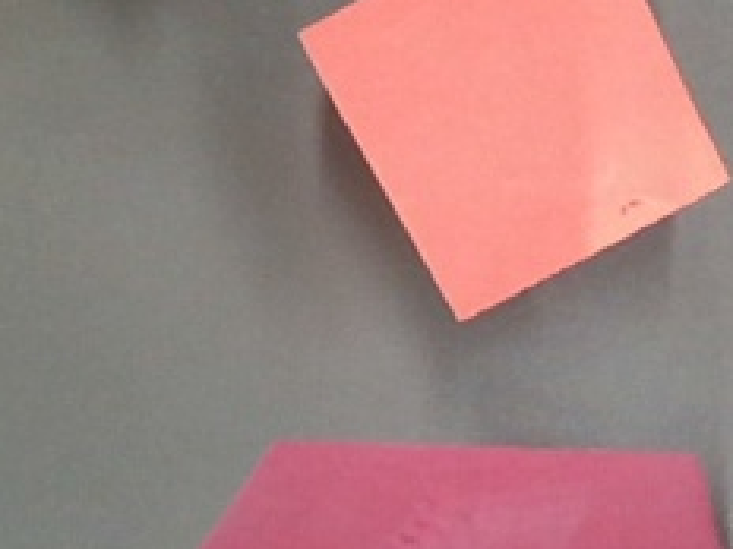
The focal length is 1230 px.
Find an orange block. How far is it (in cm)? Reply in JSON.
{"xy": [507, 86], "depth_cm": 22.6}
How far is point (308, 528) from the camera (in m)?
0.139
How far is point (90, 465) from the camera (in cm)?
29.3
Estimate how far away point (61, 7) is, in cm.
27.6
